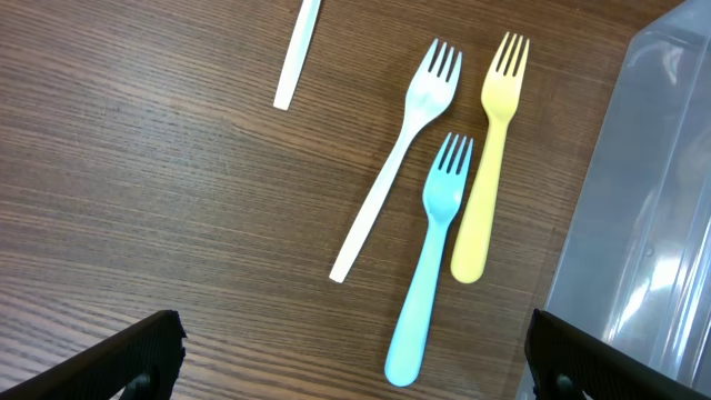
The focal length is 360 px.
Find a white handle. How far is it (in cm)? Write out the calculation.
Location: (376, 198)
Edges: (335, 280), (408, 134)
Apparent span = √((408 − 335)² + (280 − 134)²) = 163 px
True span ≈ 10.2 cm
Distance from the camera = focal length × true span ÷ apparent span = 360 × 10.2 ÷ 163 = 22.5 cm
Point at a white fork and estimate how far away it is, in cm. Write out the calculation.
Location: (433, 85)
Edges: (336, 280), (453, 47)
Apparent span = √((453 − 336)² + (280 − 47)²) = 261 px
True span ≈ 16.6 cm
Distance from the camera = focal length × true span ÷ apparent span = 360 × 16.6 ÷ 261 = 22.9 cm
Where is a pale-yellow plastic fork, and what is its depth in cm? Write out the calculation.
Location: (504, 77)
Edges: (463, 282), (512, 36)
Apparent span = √((512 − 463)² + (282 − 36)²) = 251 px
True span ≈ 16.7 cm
Distance from the camera = focal length × true span ÷ apparent span = 360 × 16.7 ÷ 251 = 24.0 cm
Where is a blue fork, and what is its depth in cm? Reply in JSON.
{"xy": [442, 193], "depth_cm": 22.8}
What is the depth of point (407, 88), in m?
0.231
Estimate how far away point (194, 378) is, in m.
0.212
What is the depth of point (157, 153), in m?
0.212
